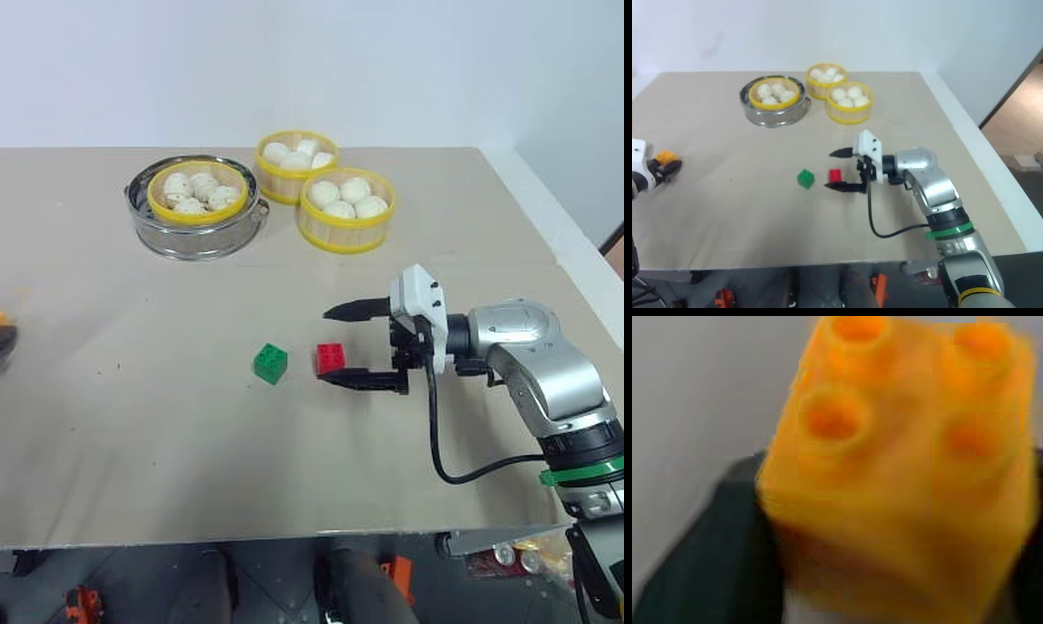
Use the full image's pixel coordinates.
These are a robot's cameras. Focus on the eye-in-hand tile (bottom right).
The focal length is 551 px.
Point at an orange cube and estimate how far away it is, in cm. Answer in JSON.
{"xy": [901, 465], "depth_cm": 6.9}
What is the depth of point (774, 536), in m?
0.07
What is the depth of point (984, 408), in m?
0.07
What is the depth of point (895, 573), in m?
0.07
